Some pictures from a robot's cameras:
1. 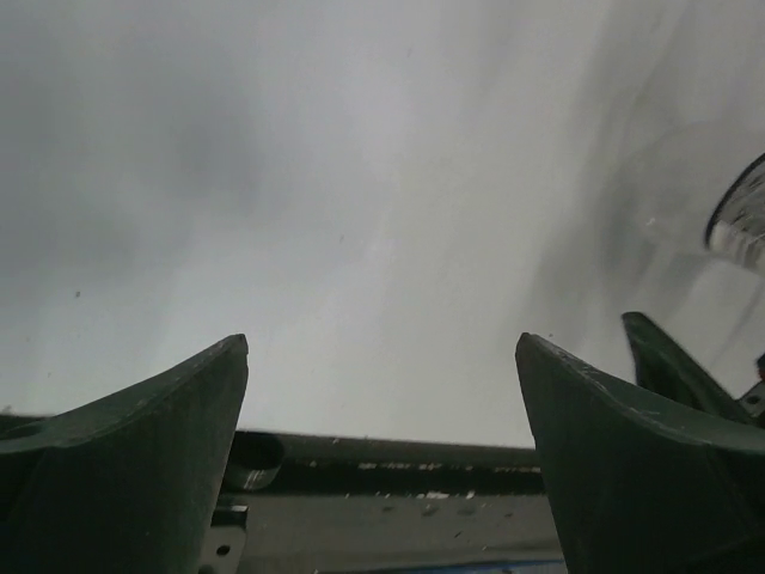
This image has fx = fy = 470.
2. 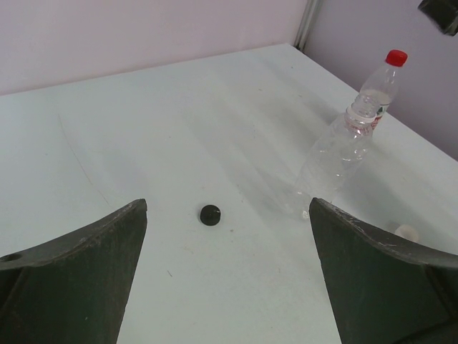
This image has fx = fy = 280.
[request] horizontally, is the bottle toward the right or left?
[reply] right
